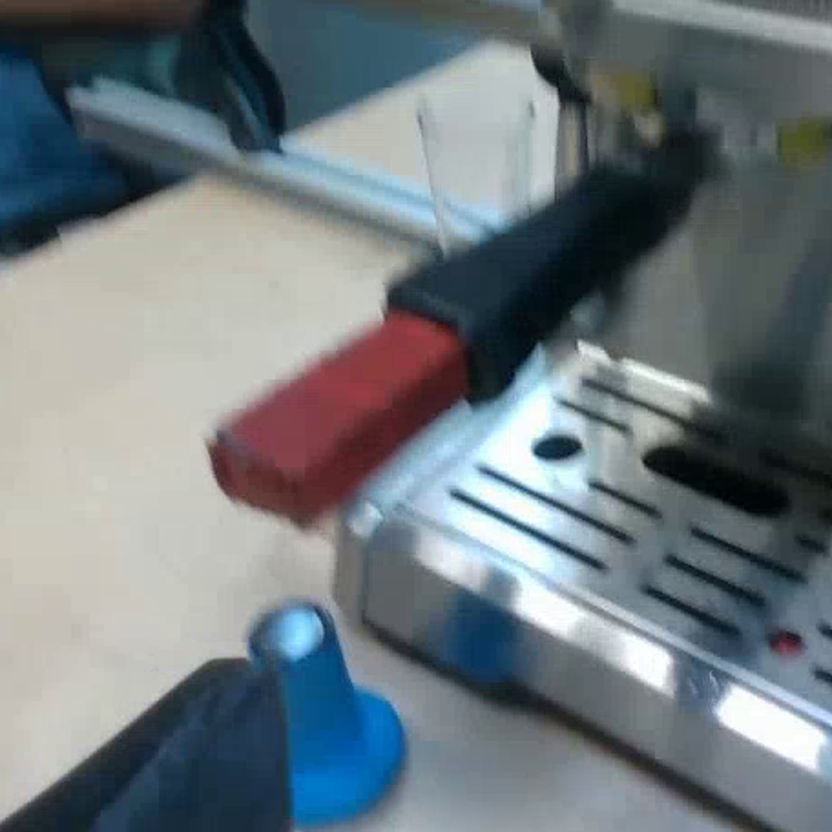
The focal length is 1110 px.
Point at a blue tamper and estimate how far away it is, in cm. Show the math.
Pixel: (322, 712)
Opposite edges: (301, 601), (359, 816)
Span in pixels = sqrt((359 - 301)**2 + (816 - 601)**2) = 223 px
Actual span ~ 7.1 cm
Distance = focal length * actual span / span in pixels = 1110 * 7.1 / 223 = 35.3 cm
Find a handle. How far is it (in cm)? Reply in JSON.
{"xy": [550, 256], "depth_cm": 23.5}
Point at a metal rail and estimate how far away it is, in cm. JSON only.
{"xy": [258, 156], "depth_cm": 66.4}
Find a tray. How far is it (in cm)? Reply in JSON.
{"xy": [714, 548], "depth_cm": 36.4}
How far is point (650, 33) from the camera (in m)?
0.228
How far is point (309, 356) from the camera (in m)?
0.551
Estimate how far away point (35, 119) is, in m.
1.185
